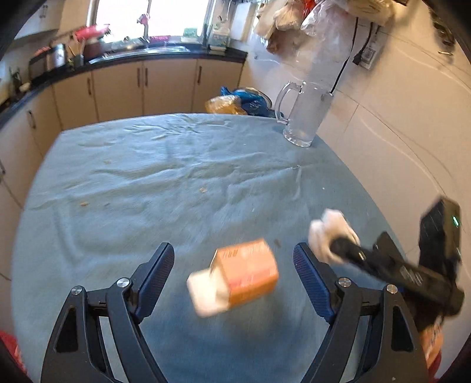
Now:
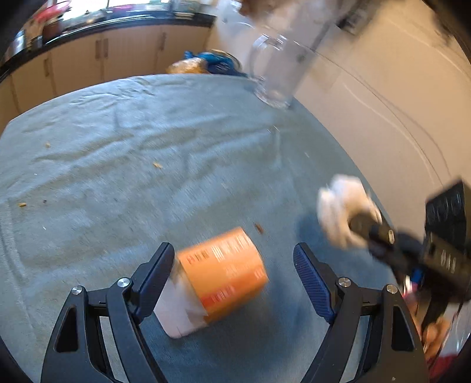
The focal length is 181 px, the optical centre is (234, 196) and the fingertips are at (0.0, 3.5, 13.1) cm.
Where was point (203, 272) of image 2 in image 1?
[232, 264]
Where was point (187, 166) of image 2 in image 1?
[225, 193]
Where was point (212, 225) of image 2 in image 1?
[242, 236]
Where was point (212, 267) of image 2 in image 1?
[239, 262]
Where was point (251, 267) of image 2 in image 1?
[267, 266]
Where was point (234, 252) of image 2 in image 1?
[256, 254]
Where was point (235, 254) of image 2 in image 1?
[256, 255]
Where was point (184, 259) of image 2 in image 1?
[220, 254]
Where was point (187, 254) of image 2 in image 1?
[222, 251]
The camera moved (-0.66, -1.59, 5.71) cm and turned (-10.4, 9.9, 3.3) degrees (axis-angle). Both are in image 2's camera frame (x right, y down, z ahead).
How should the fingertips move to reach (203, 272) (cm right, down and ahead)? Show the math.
Same point in image 1: (232, 264)
Lens distortion: small
Corrected for the turn = (232, 264) rotated by (10.4, -9.9, -3.3) degrees = (204, 230)
Disparity in y = 230 - 272 = -42 px
Pixels from centre = 230 - 196 = 34 px
Depth = (focal length * move down - pixels from centre * move ahead) / disparity = (181 * (-1.59) - 34 * 5.71) / (-42) = (-287.79 - 194.14) / (-42) = -481.93 / (-42) = 11.5 cm
Right of the camera: about -2.1 cm
Down from the camera: about 5.3 cm
From the fingertips = (right, down, depth) - fingertips = (-2.1, 5.3, 11.5) - (0.0, 3.5, 13.1) = (-2.1, 1.8, -1.6) cm
Is that point where the fingertips would close? maybe
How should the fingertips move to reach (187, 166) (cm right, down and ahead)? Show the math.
Same point in image 1: (225, 193)
Lens distortion: small
Corrected for the turn = (225, 193) rotated by (10.4, -9.9, -3.3) degrees = (191, 161)
Disparity in y = 161 - 166 = -5 px, too small to triangulate
Depth by eye: about 18.4 cm
Right of the camera = (x - centre x) * depth / focal length = (187 - 234) * 18.4 / 181 = -4.8 cm
Down from the camera = (y - centre y) * depth / focal length = (166 - 196) * 18.4 / 181 = -3.0 cm
From the fingertips = (right, down, depth) - fingertips = (-4.8, -3.0, 18.4) - (0.0, 3.5, 13.1) = (-4.8, -6.5, 5.3) cm
Is that point where the fingertips would close? no
